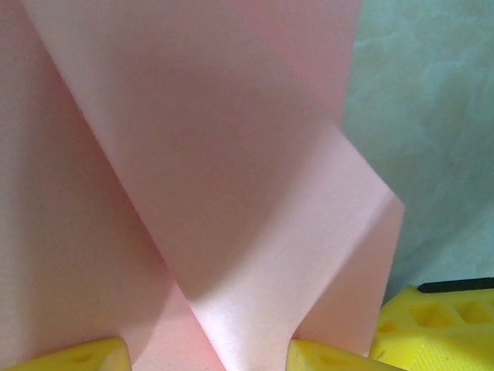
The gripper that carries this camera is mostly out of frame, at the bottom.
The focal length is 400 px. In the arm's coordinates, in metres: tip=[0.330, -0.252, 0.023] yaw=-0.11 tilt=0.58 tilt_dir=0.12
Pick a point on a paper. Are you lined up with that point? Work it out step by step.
Paper: pixel (31, 248)
Spot straight below the gripper: (184, 335)
Offset right in the image ~ -0.033 m
Offset up in the image ~ 0.032 m
Image right, in the arm's axes = (cos(yaw), sin(yaw)) = (cos(-0.11), sin(-0.11)) = (0.994, -0.110)
Image up, in the arm's axes = (-sin(yaw), cos(yaw)) = (0.110, 0.994)
Move = offset right * image right + offset up * image up = -0.033 * (0.994, -0.110) + 0.032 * (0.110, 0.994) = (-0.029, 0.035) m
Target = tip + move = (0.330, -0.252) + (-0.029, 0.035) = (0.301, -0.217) m
Length of the move = sqrt((-0.029)**2 + 0.035**2) = 0.045 m
Lined up (within 0.02 m)? 0.045 >= 0.02, so no
